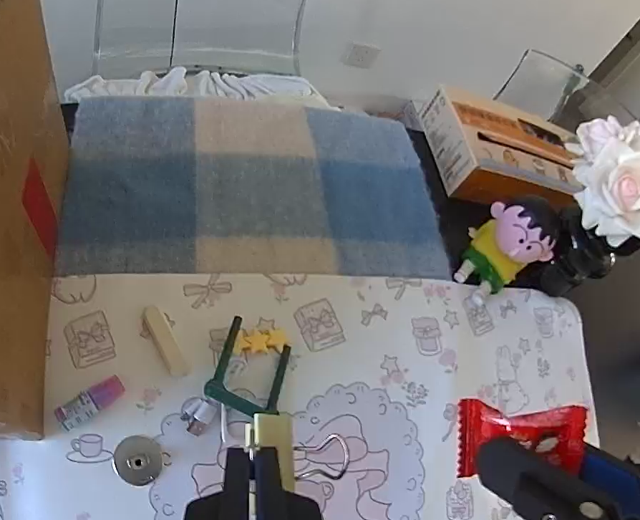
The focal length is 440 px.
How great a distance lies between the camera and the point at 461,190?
0.511 metres

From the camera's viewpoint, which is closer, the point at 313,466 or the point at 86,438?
the point at 86,438

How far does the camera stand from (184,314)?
0.347 metres

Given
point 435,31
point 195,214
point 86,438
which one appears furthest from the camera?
point 435,31

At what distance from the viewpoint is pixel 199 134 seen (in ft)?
1.454

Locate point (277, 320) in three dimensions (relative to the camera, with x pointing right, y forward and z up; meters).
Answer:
(-0.036, 0.371, -0.051)

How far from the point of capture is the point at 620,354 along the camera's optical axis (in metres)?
0.527

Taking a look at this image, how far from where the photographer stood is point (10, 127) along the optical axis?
0.211 meters

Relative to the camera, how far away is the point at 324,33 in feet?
3.900

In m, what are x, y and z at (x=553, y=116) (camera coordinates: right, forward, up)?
(0.994, 1.612, 0.642)

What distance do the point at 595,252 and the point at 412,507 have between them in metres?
0.341

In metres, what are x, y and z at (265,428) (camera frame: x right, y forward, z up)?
(-0.016, 0.129, -0.052)

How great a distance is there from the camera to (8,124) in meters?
0.210

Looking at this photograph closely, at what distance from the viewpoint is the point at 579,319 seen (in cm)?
50.9

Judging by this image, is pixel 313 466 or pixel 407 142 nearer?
pixel 313 466

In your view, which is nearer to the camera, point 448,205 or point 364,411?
point 364,411

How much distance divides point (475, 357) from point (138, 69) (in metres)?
0.886

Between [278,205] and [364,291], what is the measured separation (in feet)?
0.382

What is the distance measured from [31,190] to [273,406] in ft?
0.810

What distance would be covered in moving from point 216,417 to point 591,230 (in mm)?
436

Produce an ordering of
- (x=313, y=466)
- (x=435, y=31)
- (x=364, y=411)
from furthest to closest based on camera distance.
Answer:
(x=435, y=31) → (x=364, y=411) → (x=313, y=466)

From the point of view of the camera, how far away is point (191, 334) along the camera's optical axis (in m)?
0.341

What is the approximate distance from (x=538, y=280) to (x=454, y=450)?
26.1 cm
